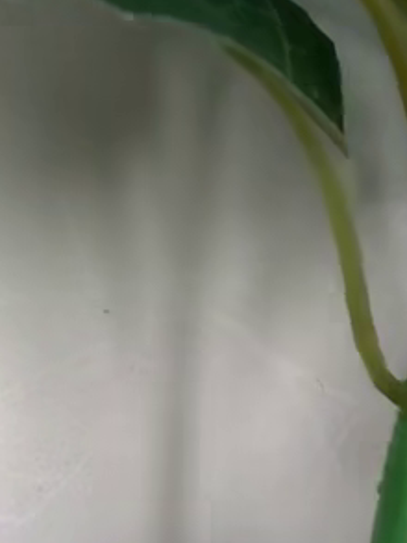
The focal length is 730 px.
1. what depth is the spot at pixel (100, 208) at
~100 mm
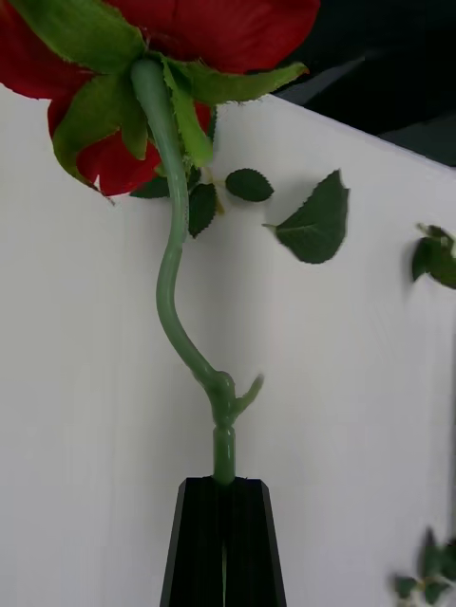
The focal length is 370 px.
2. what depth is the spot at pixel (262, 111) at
~330 mm
